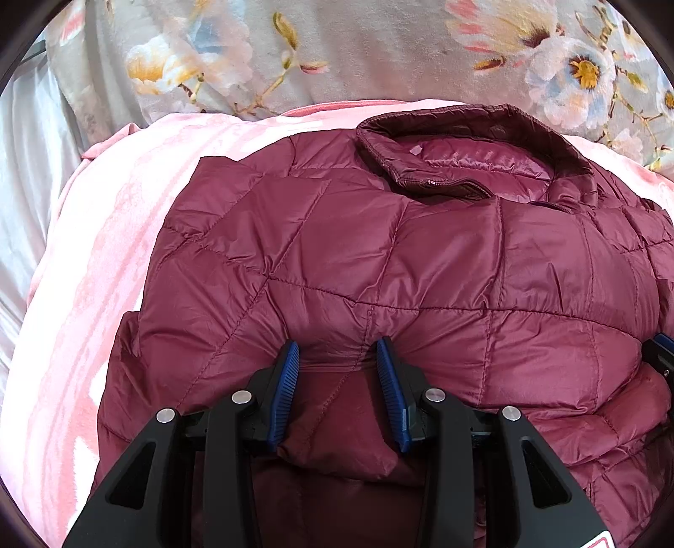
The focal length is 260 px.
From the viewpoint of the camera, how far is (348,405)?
97 mm

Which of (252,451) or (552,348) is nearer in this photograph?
(252,451)

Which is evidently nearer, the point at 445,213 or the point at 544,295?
the point at 544,295

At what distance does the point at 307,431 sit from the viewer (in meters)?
0.09

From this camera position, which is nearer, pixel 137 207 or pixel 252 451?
pixel 252 451

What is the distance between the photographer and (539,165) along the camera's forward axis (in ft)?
0.62

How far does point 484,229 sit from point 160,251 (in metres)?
0.19

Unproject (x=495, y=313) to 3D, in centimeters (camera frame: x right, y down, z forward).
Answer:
(7.0, 1.4, 10.1)

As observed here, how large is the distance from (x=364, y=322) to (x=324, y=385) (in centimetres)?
3.4

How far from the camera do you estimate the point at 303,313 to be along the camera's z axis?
4.83 inches

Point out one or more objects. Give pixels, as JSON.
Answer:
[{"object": "pink blanket", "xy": [105, 261]}]

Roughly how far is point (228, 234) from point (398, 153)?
0.15m

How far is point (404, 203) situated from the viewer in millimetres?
160

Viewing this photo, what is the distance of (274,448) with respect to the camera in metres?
0.06

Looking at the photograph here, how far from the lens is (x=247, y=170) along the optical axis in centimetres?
19.1

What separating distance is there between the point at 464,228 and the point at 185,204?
0.585ft

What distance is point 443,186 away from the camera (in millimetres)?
167

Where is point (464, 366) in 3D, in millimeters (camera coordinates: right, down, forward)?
(52, 34, 95)
